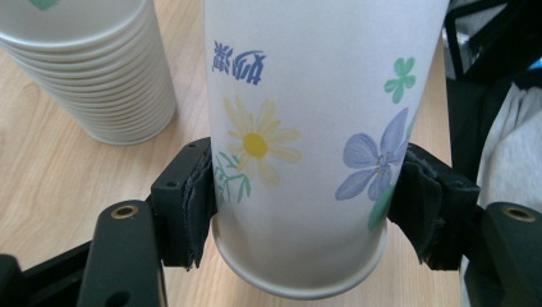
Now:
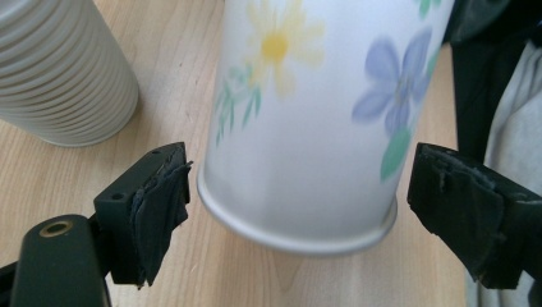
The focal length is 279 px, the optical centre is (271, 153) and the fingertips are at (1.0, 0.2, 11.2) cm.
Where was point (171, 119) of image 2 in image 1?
[202, 128]
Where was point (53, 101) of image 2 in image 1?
[114, 102]
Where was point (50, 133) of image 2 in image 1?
[103, 129]
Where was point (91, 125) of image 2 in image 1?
[137, 127]
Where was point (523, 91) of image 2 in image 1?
[509, 124]
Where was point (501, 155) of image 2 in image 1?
[491, 177]
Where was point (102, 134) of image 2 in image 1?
[144, 136]
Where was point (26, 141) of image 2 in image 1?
[79, 137]
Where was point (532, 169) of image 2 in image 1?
[517, 189]
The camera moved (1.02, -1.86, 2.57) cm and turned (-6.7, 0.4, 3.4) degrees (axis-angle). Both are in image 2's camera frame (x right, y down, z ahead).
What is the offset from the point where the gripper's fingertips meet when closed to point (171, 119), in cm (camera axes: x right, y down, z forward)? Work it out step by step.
Same point in image 1: (202, 128)
Lens distortion: small
Without the rotation = (202, 128) rotated by (6.7, -0.4, -3.4) degrees = (196, 99)
Disparity in x = 196 - 171 = 25 px
Pixels from centre = 196 - 271 = -75 px
Depth = (focal length · move right - pixels from centre · move ahead) / disparity = (279 · 1.02 - (-75) · 2.57) / 25 = (284.58 - (-192.75)) / 25 = 477.33 / 25 = 19.1 cm
Right of the camera = (x - centre x) · depth / focal length = (171 - 271) · 19.1 / 279 = -6.8 cm
Down from the camera = (y - centre y) · depth / focal length = (119 - 153) · 19.1 / 279 = -2.3 cm
Offset = (right, down, depth) - fingertips = (-6.8, -2.3, 19.1) - (1.0, 0.2, 11.2) = (-7.8, -2.5, 7.9) cm
Between the fingers? no
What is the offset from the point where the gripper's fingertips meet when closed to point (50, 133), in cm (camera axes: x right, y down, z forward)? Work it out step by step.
Same point in image 1: (103, 129)
Lens distortion: small
Without the rotation = (103, 129) rotated by (6.7, -0.4, -3.4) degrees = (96, 106)
Disparity in x = 96 - 50 = 46 px
Pixels from centre = 96 - 271 = -175 px
Depth = (focal length · move right - pixels from centre · move ahead) / disparity = (279 · 1.02 - (-175) · 2.57) / 46 = (284.58 - (-449.75)) / 46 = 734.33 / 46 = 16.0 cm
Right of the camera = (x - centre x) · depth / focal length = (50 - 271) · 16.0 / 279 = -12.7 cm
Down from the camera = (y - centre y) · depth / focal length = (133 - 153) · 16.0 / 279 = -1.1 cm
Offset = (right, down, depth) - fingertips = (-12.7, -1.1, 16.0) - (1.0, 0.2, 11.2) = (-13.7, -1.3, 4.8) cm
Between the fingers? no
